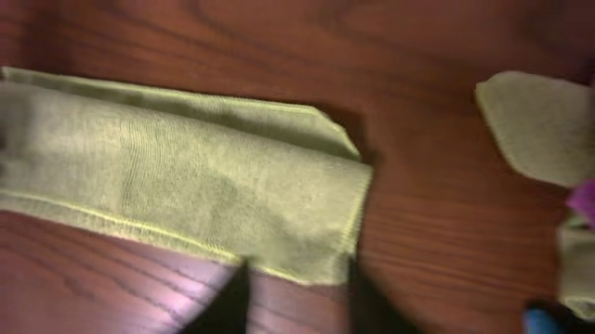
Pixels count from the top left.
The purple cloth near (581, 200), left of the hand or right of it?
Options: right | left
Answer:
right
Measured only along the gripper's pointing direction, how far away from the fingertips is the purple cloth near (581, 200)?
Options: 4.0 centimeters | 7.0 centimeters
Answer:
7.0 centimeters
